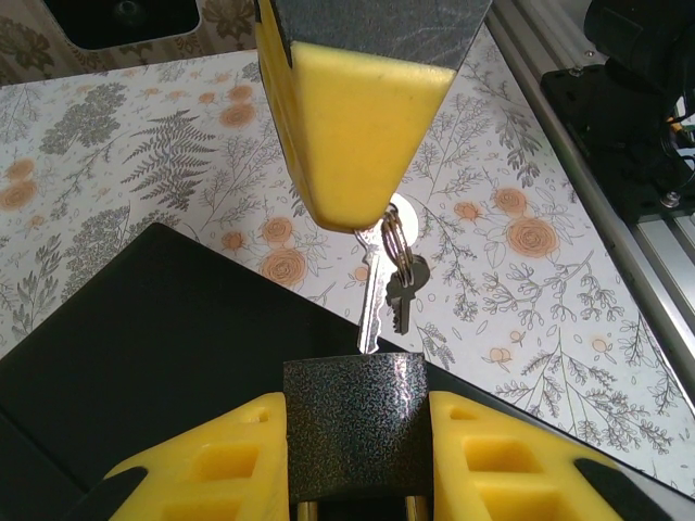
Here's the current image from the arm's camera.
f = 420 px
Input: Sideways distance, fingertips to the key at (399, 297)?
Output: 1 cm to the right, more or less.
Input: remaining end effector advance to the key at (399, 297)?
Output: I'd say 3 cm.
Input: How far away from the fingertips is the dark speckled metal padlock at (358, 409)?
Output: My estimate: 1 cm.
